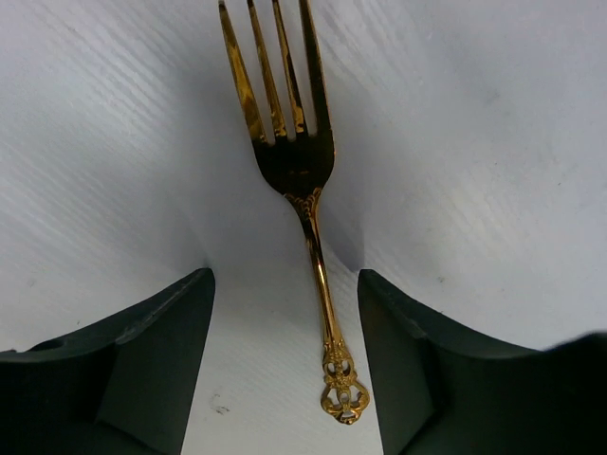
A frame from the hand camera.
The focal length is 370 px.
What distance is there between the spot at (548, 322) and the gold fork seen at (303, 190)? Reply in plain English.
The gold fork seen at (303, 190) lies at a distance from the spot at (548, 322) of about 14.0 centimeters.

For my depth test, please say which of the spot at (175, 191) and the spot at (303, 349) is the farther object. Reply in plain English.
Between the spot at (175, 191) and the spot at (303, 349), the more distant from the lens is the spot at (303, 349).

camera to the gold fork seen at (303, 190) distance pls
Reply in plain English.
The gold fork seen at (303, 190) is at a depth of 13.0 centimeters.

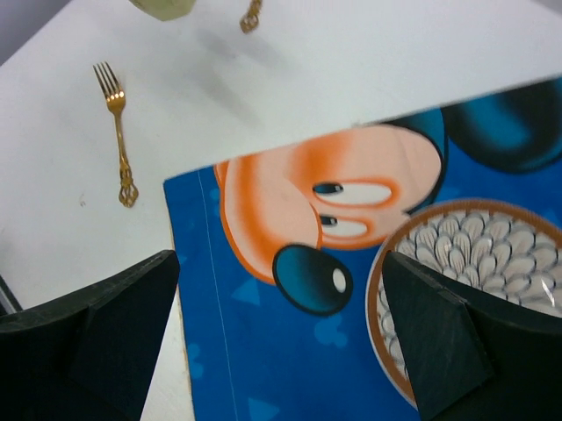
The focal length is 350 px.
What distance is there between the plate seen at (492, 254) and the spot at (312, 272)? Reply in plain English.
The spot at (312, 272) lies at a distance from the plate seen at (492, 254) of about 17.9 centimeters.

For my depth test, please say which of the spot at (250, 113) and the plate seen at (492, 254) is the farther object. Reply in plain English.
Between the spot at (250, 113) and the plate seen at (492, 254), the more distant from the lens is the spot at (250, 113).

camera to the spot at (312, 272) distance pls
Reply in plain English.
The spot at (312, 272) is at a depth of 36.8 centimeters.

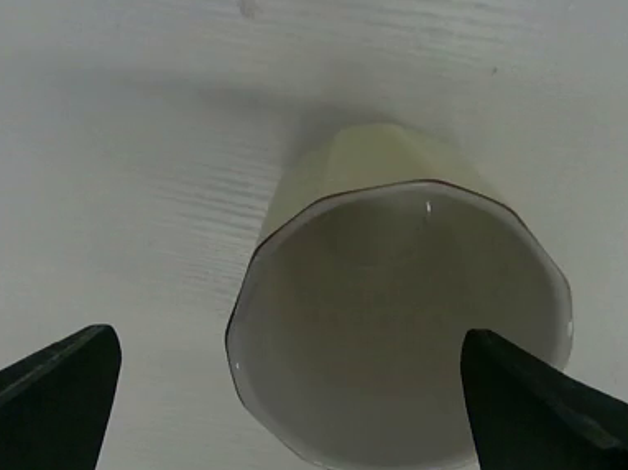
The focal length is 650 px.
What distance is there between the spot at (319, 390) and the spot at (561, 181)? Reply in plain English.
The spot at (561, 181) lies at a distance from the spot at (319, 390) of about 14.1 centimeters.

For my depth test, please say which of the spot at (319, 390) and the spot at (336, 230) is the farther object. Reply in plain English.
Between the spot at (319, 390) and the spot at (336, 230), the more distant from the lens is the spot at (336, 230).

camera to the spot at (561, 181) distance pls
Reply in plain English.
The spot at (561, 181) is at a depth of 26.6 centimeters.

